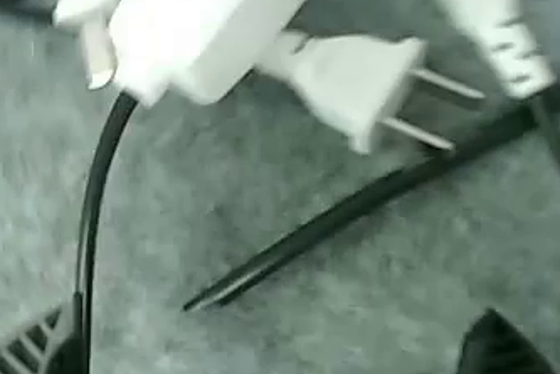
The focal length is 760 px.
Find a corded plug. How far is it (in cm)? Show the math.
Location: (353, 81)
Endpoints: (336, 128), (410, 39)
Size in pixels = √((410 - 336)² + (128 - 39)²) = 116 px
Real size ≈ 2.3 cm
Depth = focal length × real size / size in pixels = 760 × 2.3 / 116 = 15.1 cm
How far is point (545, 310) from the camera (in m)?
0.154
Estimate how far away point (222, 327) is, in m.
0.178
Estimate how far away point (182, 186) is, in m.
0.185
